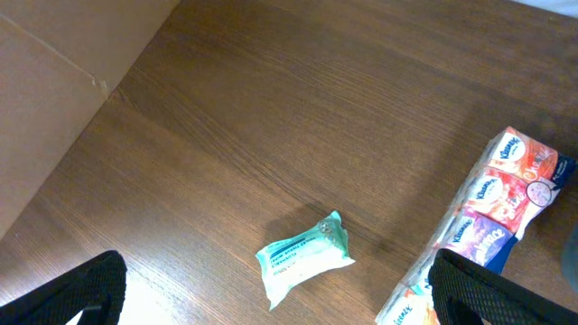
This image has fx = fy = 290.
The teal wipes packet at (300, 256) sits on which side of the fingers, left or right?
Right
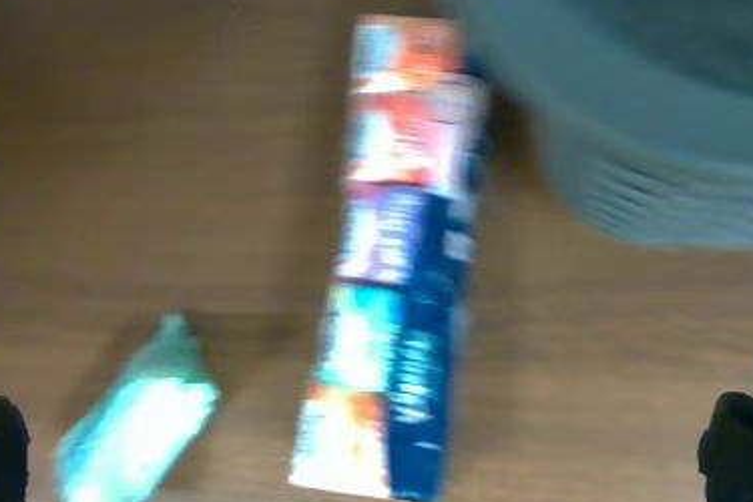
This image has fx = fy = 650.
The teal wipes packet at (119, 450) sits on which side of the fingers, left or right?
Left
